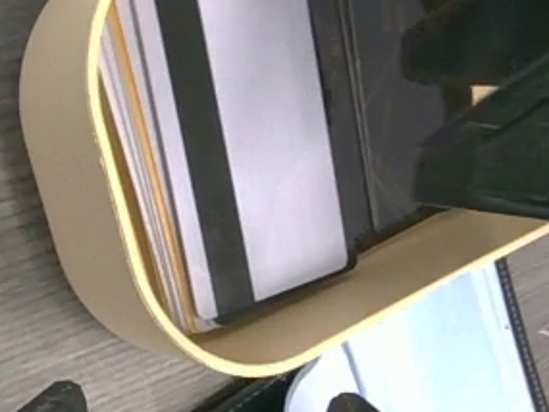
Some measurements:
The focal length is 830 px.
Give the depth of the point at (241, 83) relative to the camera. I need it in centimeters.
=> 21.6cm.
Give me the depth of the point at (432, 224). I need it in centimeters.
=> 26.6cm.
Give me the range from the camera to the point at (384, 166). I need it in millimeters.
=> 257mm.
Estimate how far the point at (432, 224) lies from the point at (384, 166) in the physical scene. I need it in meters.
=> 0.025m.
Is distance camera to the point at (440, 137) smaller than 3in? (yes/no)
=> No.
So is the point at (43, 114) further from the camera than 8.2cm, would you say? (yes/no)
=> Yes.
